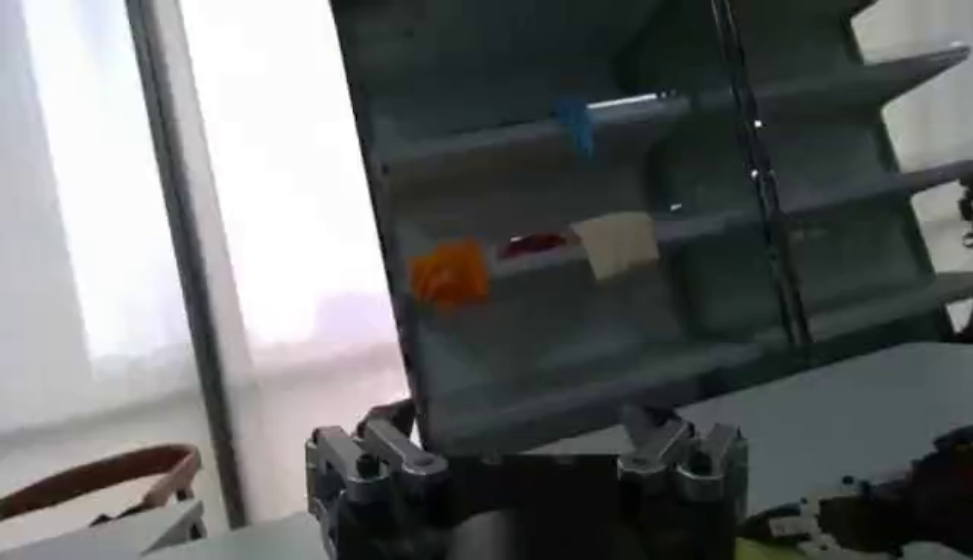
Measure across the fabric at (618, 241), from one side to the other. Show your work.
True size ~ 14.9 cm
Edge pixels: (608, 215), (629, 269)
Apparent size = sqrt((629 - 608)**2 + (269 - 215)**2) = 58 px
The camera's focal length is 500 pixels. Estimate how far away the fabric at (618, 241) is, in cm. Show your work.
Depth = focal length * true size / apparent size = 500 * 14.9 / 58 = 128.4 cm
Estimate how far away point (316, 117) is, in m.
1.787
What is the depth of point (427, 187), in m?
1.562
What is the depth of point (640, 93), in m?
1.638
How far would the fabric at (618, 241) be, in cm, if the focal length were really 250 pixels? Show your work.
Depth = focal length * true size / apparent size = 250 * 14.9 / 58 = 64.2 cm
